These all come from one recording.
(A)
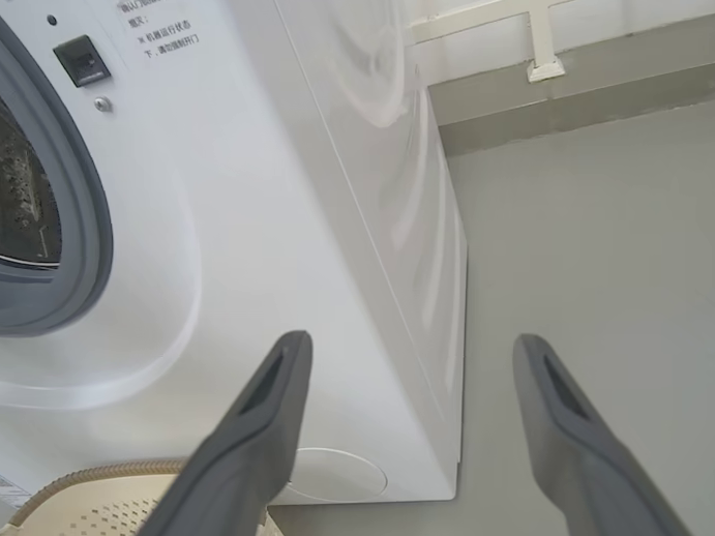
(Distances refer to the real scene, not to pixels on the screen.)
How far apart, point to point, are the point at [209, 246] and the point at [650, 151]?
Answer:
77.4 centimetres
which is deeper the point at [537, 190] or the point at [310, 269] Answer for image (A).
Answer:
The point at [537, 190]
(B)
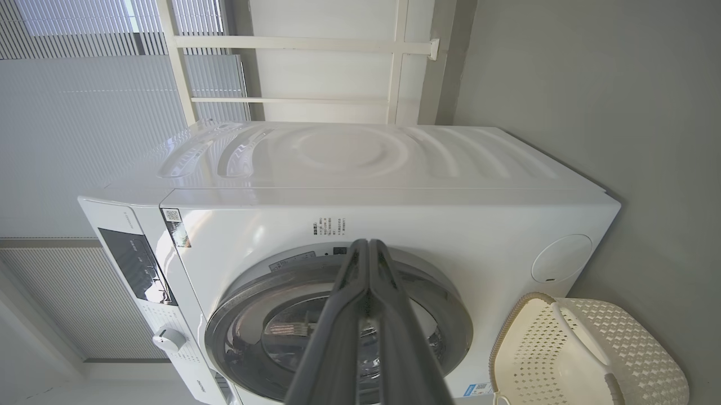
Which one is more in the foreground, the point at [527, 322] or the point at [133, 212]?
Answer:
The point at [133, 212]
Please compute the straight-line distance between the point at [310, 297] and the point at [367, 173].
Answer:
21.2 centimetres
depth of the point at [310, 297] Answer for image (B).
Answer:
41.3 centimetres
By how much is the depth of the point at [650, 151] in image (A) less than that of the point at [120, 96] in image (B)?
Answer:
22.0 centimetres
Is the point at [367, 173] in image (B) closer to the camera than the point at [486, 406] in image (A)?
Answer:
Yes
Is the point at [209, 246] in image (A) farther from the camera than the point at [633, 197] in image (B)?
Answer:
No
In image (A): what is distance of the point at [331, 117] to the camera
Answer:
30.1 centimetres
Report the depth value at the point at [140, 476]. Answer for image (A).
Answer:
47.0 centimetres
